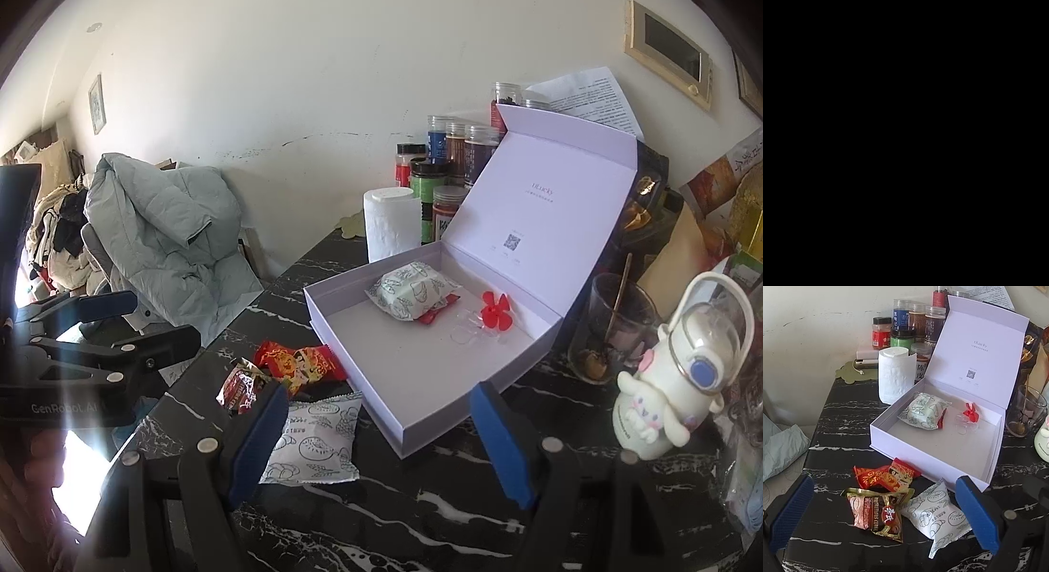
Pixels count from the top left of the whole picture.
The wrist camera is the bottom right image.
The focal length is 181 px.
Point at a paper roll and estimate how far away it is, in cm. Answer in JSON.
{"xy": [895, 373], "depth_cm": 39.1}
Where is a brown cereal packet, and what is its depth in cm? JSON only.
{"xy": [880, 511], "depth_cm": 21.8}
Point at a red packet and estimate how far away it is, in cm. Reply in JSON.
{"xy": [883, 476], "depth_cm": 26.6}
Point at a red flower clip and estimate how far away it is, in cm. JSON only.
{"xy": [971, 413], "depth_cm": 38.1}
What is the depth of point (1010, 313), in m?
0.30
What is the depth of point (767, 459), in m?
0.57
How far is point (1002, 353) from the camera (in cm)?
35.3
